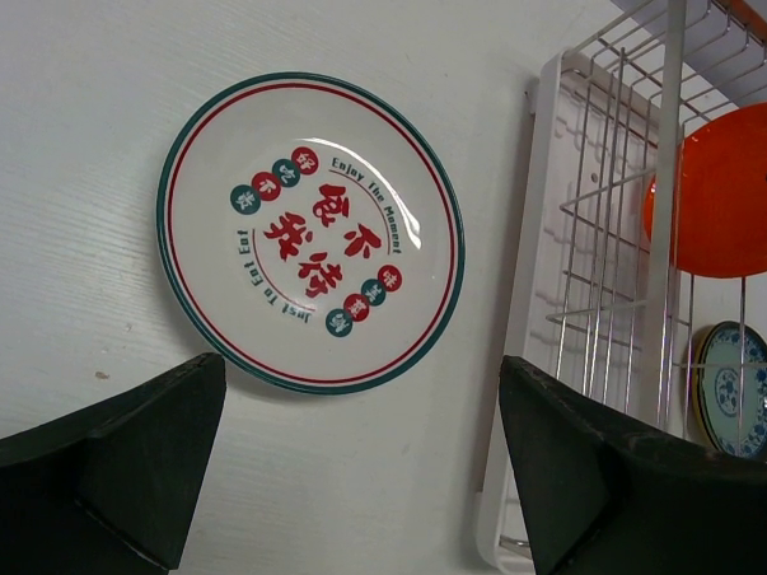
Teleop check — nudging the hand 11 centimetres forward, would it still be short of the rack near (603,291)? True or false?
true
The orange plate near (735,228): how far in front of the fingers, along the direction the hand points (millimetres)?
approximately 220 millimetres
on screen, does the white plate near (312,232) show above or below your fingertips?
above
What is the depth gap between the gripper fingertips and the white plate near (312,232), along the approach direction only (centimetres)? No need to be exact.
approximately 16 centimetres
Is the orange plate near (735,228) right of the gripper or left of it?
right
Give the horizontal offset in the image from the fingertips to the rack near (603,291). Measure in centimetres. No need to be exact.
right 21 centimetres
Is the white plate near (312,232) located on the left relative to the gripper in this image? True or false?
true
